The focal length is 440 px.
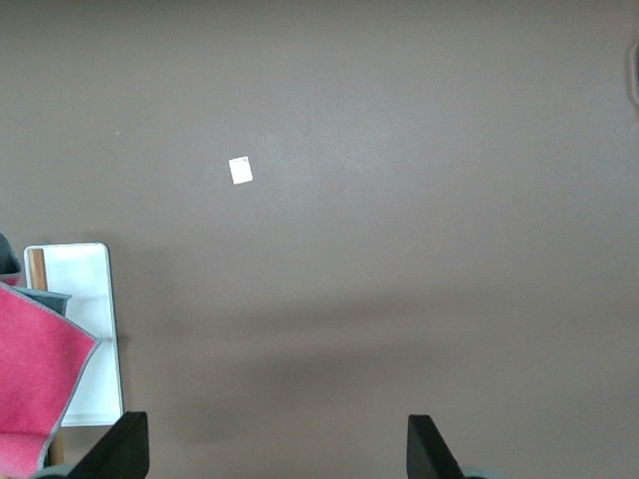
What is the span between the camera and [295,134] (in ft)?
1.814

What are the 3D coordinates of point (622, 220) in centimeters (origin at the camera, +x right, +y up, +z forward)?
(38.2, 2.4, 56.1)

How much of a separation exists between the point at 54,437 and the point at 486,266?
0.541 m

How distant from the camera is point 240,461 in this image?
570mm

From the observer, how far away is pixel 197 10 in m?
0.546

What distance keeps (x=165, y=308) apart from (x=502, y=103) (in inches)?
19.59

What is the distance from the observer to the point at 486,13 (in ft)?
1.801

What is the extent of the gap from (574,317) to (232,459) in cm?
48.3

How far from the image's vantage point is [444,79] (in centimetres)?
55.2

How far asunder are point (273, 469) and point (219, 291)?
0.818 feet

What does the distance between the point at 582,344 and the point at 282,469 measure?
42.4cm

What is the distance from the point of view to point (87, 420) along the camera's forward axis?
560mm

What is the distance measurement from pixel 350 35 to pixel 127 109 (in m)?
0.293

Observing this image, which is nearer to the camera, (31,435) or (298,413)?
(31,435)

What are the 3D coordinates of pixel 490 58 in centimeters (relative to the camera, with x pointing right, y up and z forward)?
(20.9, 22.3, 55.1)

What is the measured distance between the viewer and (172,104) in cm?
55.0

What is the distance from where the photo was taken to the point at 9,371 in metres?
0.429

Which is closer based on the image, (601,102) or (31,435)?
(31,435)

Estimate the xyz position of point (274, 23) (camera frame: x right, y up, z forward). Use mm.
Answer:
(-55, 266, 547)

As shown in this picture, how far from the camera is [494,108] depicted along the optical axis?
1.817 feet
